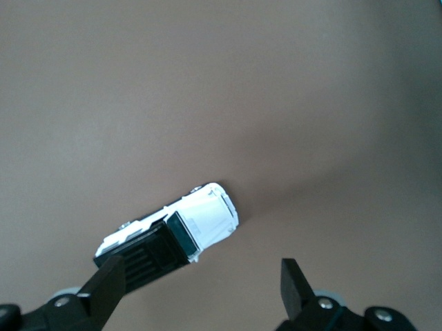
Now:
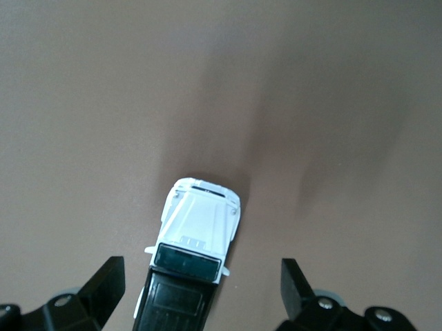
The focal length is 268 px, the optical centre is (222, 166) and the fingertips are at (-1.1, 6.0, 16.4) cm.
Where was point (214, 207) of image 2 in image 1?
[223, 219]
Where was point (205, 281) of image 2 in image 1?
[183, 254]
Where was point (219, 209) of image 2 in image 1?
[225, 222]
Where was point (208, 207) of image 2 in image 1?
[220, 216]
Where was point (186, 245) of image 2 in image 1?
[189, 225]
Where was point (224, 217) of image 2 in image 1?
[223, 229]
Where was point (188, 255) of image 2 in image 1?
[185, 232]
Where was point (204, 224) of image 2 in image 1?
[209, 223]
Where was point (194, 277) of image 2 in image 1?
[180, 247]
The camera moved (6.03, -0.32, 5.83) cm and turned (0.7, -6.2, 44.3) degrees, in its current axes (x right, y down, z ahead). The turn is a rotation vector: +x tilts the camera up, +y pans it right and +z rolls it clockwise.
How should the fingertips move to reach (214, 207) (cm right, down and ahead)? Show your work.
Match in image 1: (223, 219)
Lens distortion: small
With the camera's turn undone = (223, 219) rotated by (-0.7, 6.2, -44.3) degrees = (288, 196)
Disparity in x = 288 - 214 = 74 px
Pixels from centre = 288 - 222 = 66 px
Depth = (focal length × move right - pixels from centre × move ahead) / disparity = (268 × 6.03 - 66 × 5.83) / 74 = (1616.04 - 384.78) / 74 = 1231.26 / 74 = 16.6 cm
Right of the camera = (x - centre x) × depth / focal length = (214 - 222) × 16.6 / 268 = -0.5 cm
Down from the camera = (y - centre y) × depth / focal length = (207 - 166) × 16.6 / 268 = 2.5 cm
From the fingertips = (right, down, depth) - fingertips = (-0.5, 2.5, 16.6) - (-1.1, 6.0, 16.4) = (0.6, -3.5, 0.2) cm
Would closing now pinch that exact spot? no
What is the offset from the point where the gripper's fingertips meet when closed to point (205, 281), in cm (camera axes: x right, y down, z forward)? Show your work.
Match in image 1: (183, 254)
Lens distortion: small
With the camera's turn undone = (183, 254) rotated by (-0.7, 6.2, -44.3) degrees = (283, 249)
Disparity in x = 283 - 205 = 78 px
Pixels from centre = 283 - 222 = 61 px
Depth = (focal length × move right - pixels from centre × move ahead) / disparity = (268 × 6.03 - 61 × 5.83) / 78 = (1616.04 - 355.63) / 78 = 1260.41 / 78 = 16.2 cm
Right of the camera = (x - centre x) × depth / focal length = (205 - 222) × 16.2 / 268 = -1.0 cm
Down from the camera = (y - centre y) × depth / focal length = (281 - 166) × 16.2 / 268 = 7.0 cm
From the fingertips = (right, down, depth) - fingertips = (-1.0, 7.0, 16.2) - (-1.1, 6.0, 16.4) = (0.1, 1.0, -0.2) cm
Would closing now pinch that exact spot? maybe
